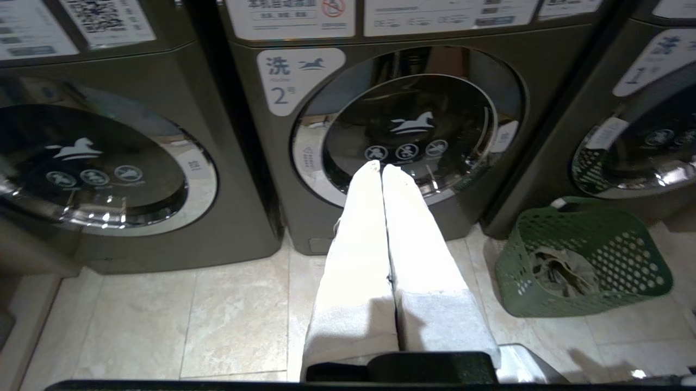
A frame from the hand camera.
### Which one's nearer, point <37, 152> or the green laundry basket near <614, 244>?
point <37, 152>

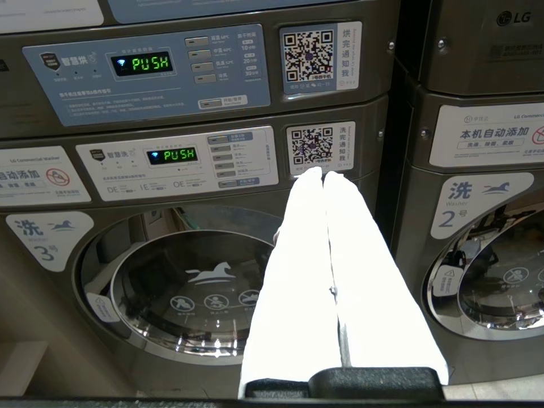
### Which one's nearer, point <147, 92> or the QR sticker near <321, 146>?
point <147, 92>

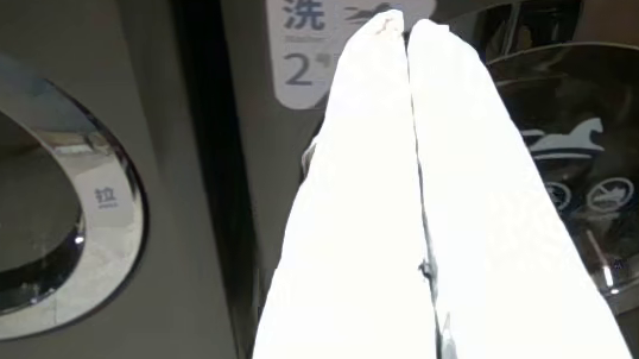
### Which one's nearer, point <144, 317> or point <608, 64>?
point <608, 64>

